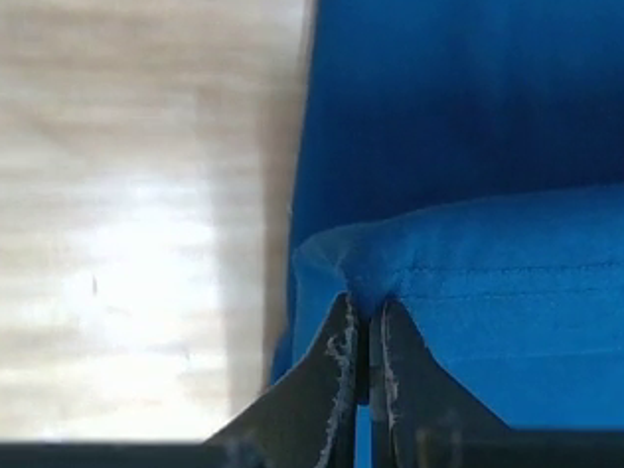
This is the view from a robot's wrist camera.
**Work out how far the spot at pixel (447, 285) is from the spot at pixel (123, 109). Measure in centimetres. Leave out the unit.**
9.2

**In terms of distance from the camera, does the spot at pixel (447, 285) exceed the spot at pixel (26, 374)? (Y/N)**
N.

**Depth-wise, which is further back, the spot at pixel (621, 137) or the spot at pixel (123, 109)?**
spot at pixel (621, 137)

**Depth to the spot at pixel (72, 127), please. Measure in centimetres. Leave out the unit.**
19.3

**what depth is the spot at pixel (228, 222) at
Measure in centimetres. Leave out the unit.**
21.3

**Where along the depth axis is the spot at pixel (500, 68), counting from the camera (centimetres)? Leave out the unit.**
20.8

